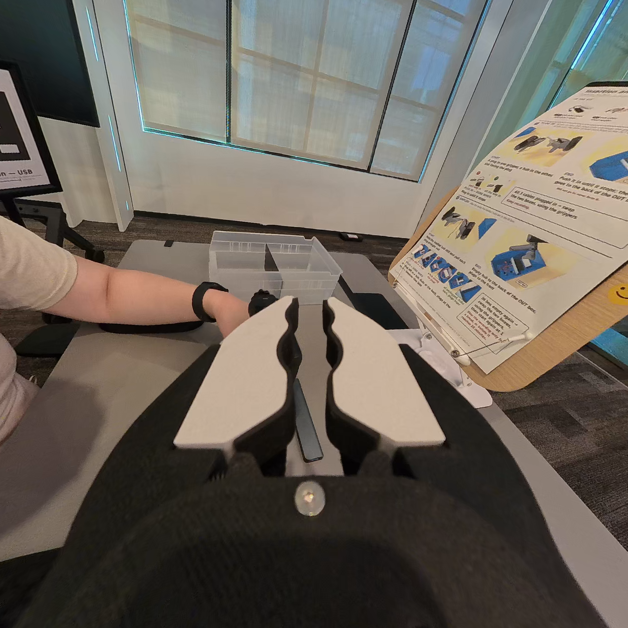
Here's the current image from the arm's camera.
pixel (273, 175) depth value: 2.77 meters.
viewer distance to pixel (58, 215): 1.35 meters.
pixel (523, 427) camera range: 1.42 meters.
